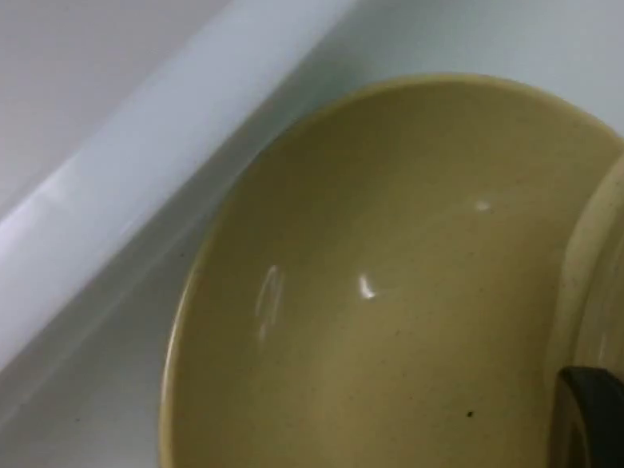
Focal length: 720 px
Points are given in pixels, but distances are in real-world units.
distance point <595, 63> to point <427, 344>	7.7 inches
spatial distance point <149, 40> to point <516, 213>	6.3 inches
farther from lens, point <457, 196> or point <577, 89>	point <577, 89>
